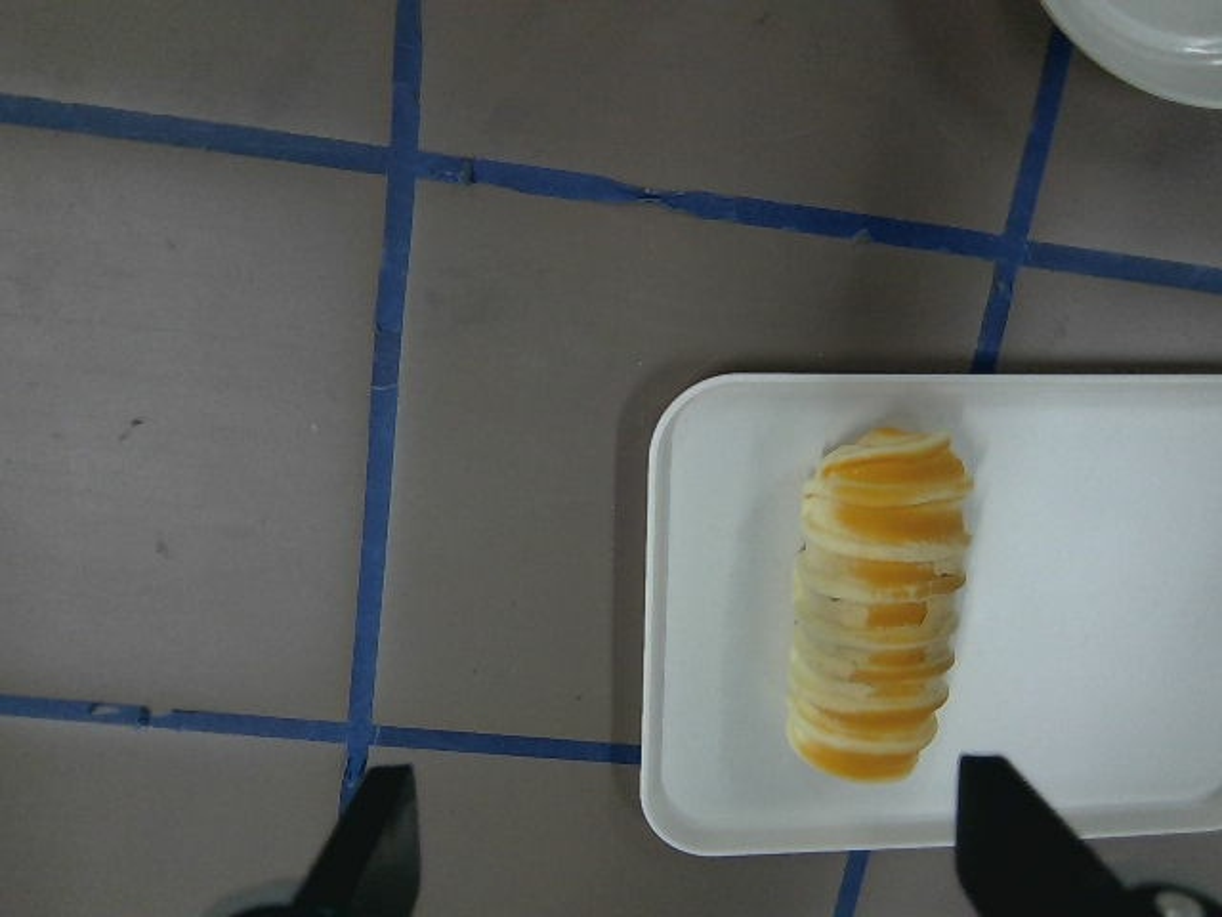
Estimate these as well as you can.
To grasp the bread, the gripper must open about 0.06 m.
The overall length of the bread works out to 0.14 m.
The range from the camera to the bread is 0.34 m.
